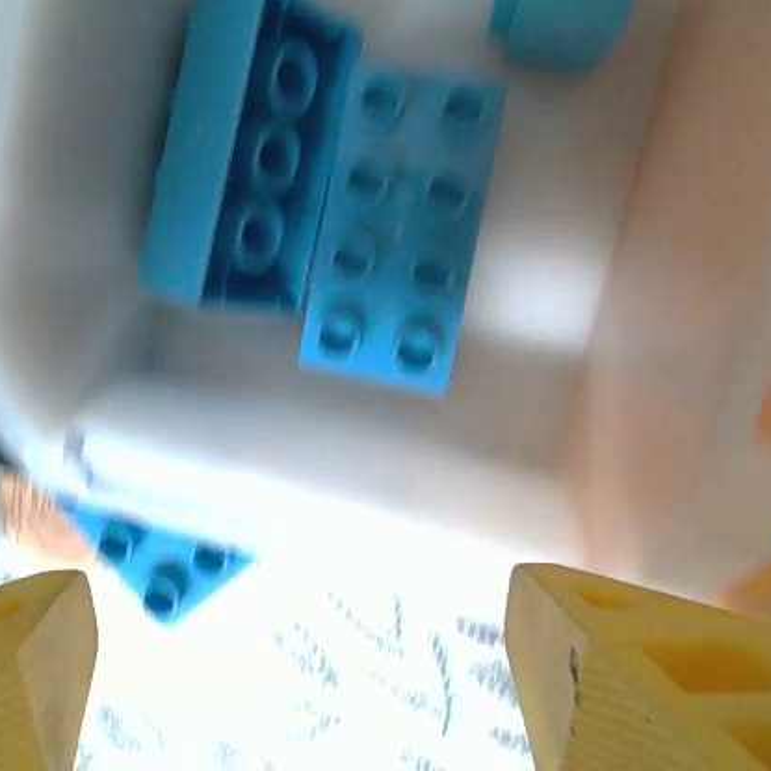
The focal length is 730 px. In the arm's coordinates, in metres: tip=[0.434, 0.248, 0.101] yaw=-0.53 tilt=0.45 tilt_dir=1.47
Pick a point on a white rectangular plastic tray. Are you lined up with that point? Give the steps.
White rectangular plastic tray: pixel (305, 428)
Going straight down, the gripper lands at: (340, 513)
Gap right in the picture ~ -0.012 m
Gap up in the picture ~ 0.010 m
Picture right, in the arm's axes = (cos(yaw), sin(yaw)) = (cos(-0.53), sin(-0.53)) = (0.863, -0.506)
Picture up, in the arm's axes = (-sin(yaw), cos(yaw)) = (0.506, 0.863)
Move = gap right * picture right + gap up * picture up = -0.012 * (0.863, -0.506) + 0.010 * (0.506, 0.863) = (-0.005, 0.015) m
Goal = tip + move = (0.434, 0.248) + (-0.005, 0.015) = (0.429, 0.263) m
Length of the move = sqrt((-0.005)**2 + 0.015**2) = 0.016 m
Lined up (within 0.02 m)? 0.016 < 0.02, so yes
